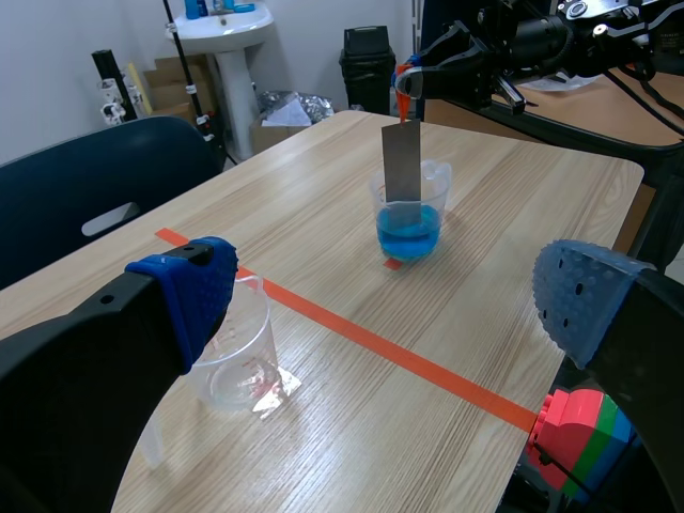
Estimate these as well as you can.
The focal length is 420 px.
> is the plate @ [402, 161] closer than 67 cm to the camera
Yes.
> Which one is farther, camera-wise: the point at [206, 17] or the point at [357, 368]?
The point at [206, 17].
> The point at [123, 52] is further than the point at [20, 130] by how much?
About 58.4 cm.
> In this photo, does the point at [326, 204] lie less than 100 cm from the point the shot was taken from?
Yes.
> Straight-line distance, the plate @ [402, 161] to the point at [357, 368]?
About 21.6 cm.
